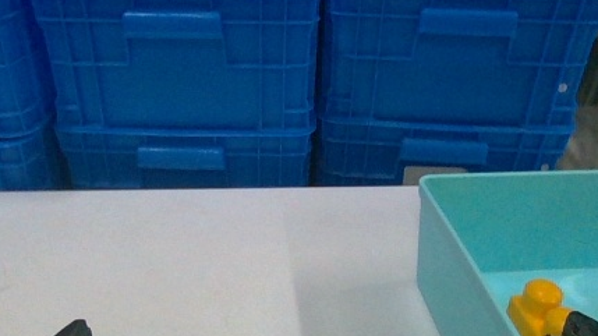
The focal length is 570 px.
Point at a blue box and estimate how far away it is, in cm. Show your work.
Location: (147, 57)
Edge pixels: (46, 36), (316, 38)
Span in the image = √((316 - 46)² + (38 - 36)²) = 270 px
True span ≈ 29.2 cm
Distance = focal length × true span / span in the image = 570 × 29.2 / 270 = 61.6 cm
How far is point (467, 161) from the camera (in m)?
0.70
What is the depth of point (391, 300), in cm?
48.7
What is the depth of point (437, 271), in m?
0.44
